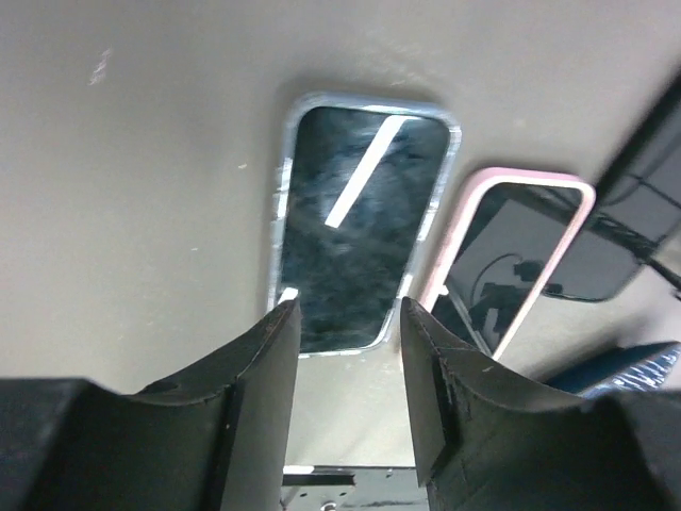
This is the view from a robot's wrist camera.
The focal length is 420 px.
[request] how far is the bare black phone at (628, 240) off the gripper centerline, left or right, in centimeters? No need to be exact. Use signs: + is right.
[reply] 17
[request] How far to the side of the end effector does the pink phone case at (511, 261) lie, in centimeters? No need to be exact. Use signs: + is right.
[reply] 9
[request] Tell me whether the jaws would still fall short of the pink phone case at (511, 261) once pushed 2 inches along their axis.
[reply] yes
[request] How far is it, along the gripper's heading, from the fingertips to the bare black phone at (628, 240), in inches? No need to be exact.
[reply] 4
